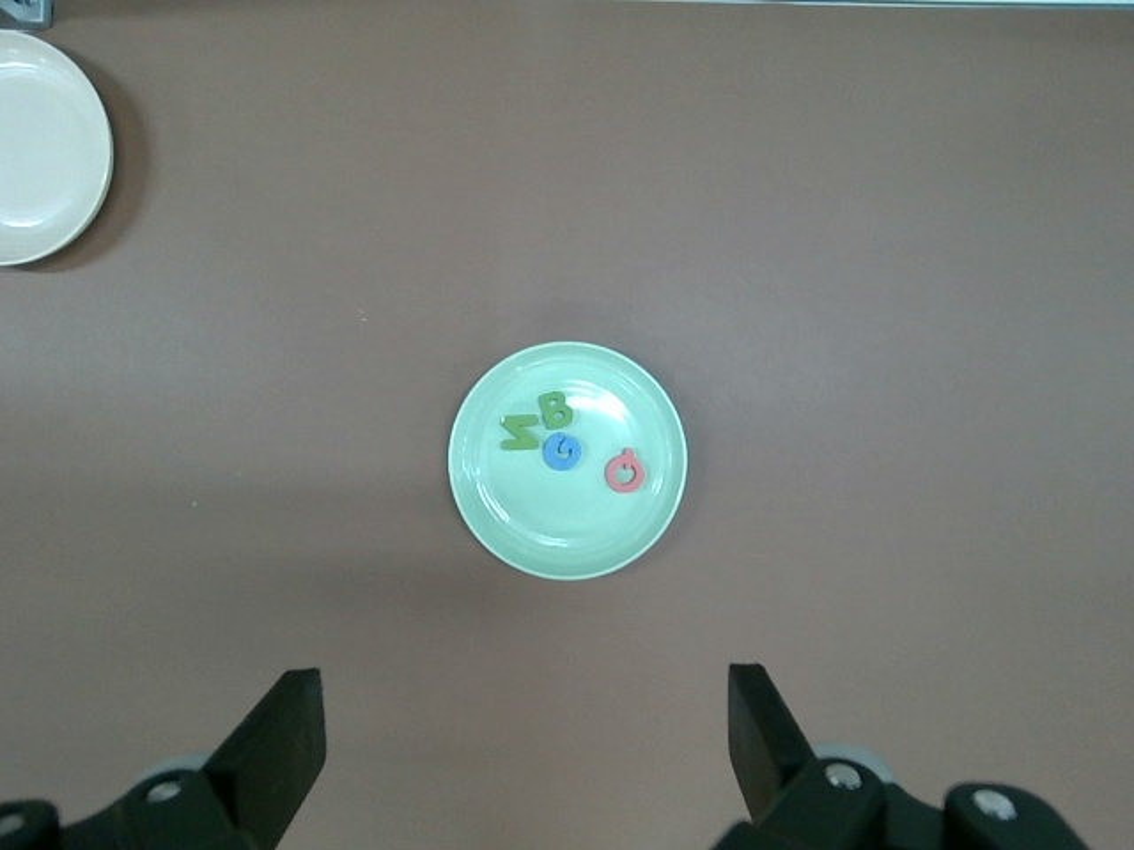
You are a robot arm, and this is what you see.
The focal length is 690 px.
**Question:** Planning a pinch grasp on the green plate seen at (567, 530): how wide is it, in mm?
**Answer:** 199

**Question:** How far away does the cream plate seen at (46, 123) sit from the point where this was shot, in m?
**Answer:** 0.591

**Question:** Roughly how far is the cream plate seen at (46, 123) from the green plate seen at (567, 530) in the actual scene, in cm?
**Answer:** 57.4

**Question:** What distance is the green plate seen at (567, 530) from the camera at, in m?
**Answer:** 0.588

